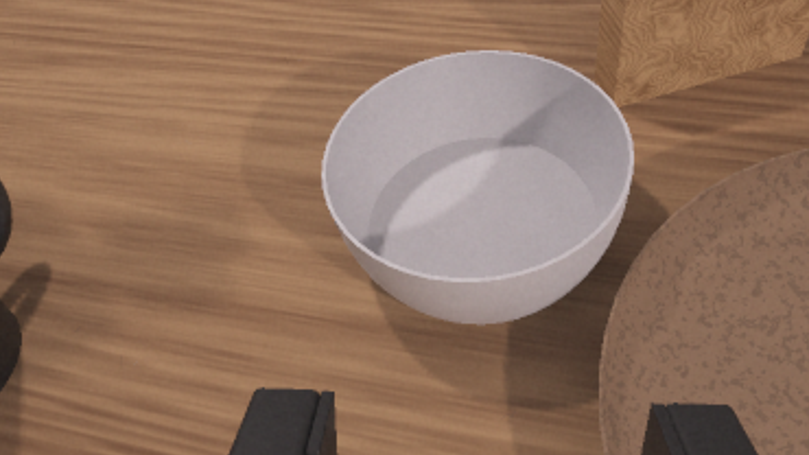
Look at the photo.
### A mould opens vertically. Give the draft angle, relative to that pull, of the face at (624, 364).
About 47 deg.

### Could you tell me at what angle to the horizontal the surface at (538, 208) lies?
About 0 deg.

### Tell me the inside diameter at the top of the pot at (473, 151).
About 0.13 m.

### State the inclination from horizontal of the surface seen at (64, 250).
About 0 deg.

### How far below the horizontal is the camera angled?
About 52 deg.

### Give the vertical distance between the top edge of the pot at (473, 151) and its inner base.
About 0.05 m.

